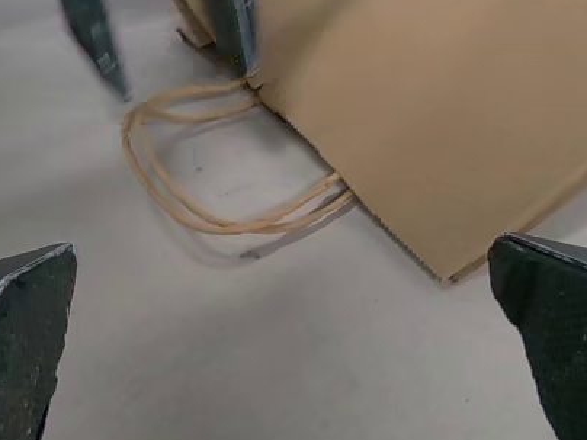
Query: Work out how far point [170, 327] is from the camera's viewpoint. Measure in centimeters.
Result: 19.3
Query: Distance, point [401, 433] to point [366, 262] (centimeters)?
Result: 6.6
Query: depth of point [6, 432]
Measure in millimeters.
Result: 68
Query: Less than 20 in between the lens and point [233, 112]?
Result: yes
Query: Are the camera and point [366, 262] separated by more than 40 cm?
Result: no
